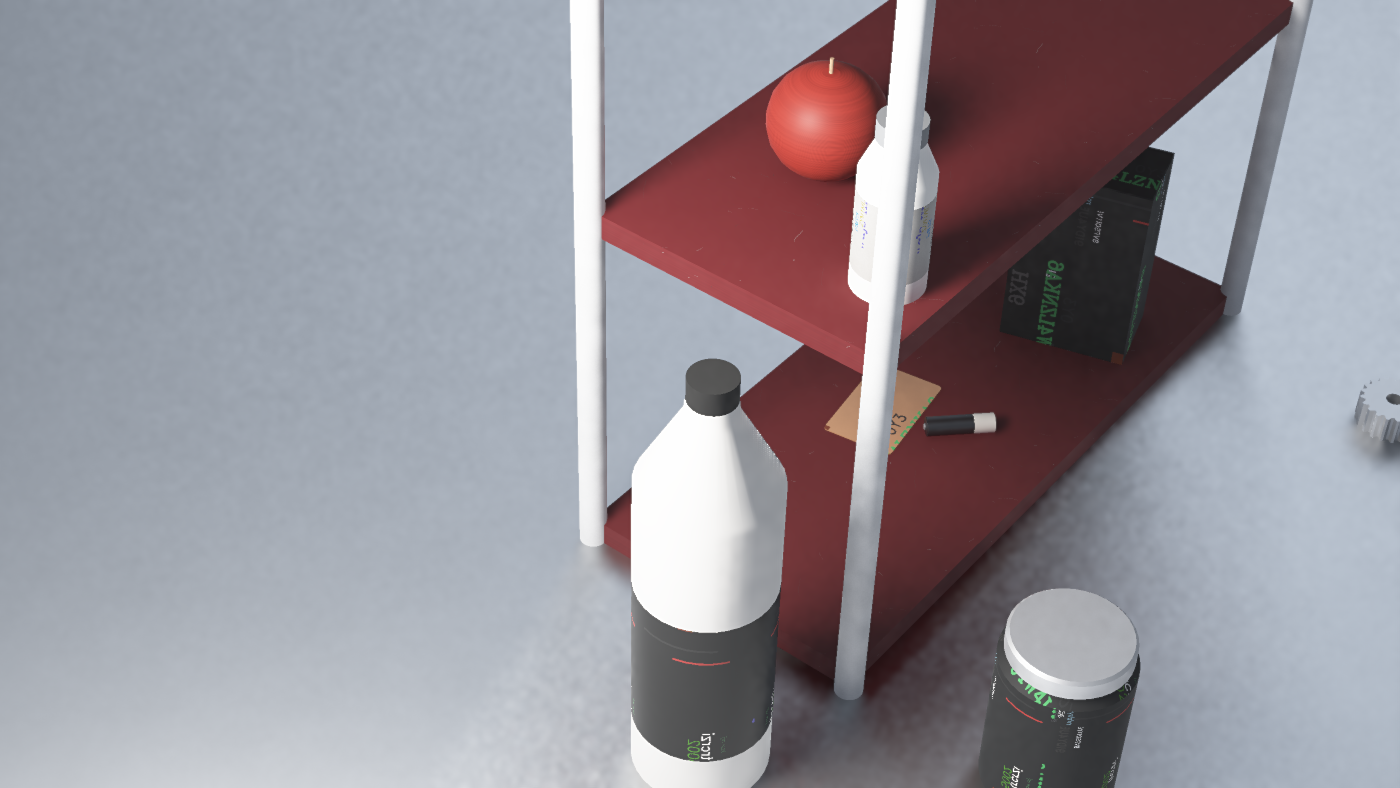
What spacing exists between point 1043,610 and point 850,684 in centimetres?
16.2

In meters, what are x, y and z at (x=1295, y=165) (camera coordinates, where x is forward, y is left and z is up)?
(1.922, -0.505, 0.194)

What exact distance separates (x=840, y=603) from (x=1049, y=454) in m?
0.22

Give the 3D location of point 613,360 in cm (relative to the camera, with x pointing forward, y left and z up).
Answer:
(171.2, 6.5, 2.5)

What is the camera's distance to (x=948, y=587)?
153.9 cm

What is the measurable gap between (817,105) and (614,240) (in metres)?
0.15

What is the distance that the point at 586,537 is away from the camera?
1.56 metres

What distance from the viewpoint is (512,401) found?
1674mm

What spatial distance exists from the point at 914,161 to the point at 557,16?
3.104 ft

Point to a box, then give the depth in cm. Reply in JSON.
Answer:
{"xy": [1093, 267], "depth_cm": 164.8}

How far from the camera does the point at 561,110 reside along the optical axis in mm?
1959

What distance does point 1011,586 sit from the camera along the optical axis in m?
1.54

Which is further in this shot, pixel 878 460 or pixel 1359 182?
pixel 1359 182

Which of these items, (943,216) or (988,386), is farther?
(988,386)

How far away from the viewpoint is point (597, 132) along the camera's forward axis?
1337 millimetres

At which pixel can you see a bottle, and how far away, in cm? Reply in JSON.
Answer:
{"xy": [705, 591], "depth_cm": 127.4}

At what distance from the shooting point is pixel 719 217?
1382 millimetres

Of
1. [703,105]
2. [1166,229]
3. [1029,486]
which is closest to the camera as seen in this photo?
[1029,486]

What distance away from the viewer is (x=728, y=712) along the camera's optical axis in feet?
4.42
